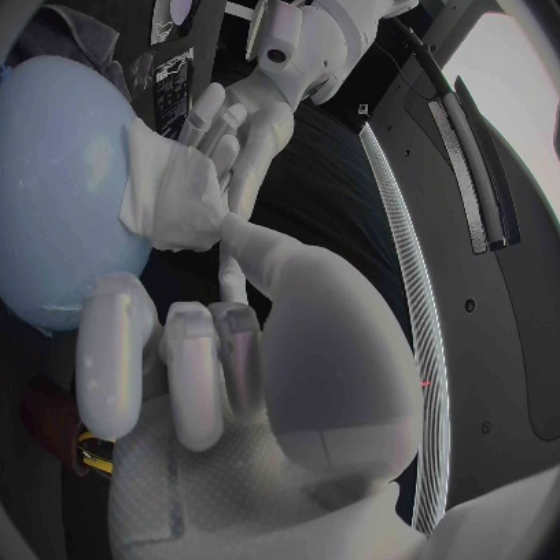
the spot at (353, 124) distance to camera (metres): 2.41
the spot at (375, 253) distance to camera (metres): 1.41
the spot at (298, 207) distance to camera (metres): 1.14
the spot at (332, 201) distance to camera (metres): 1.35
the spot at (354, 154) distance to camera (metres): 1.92
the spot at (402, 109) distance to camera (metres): 1.78
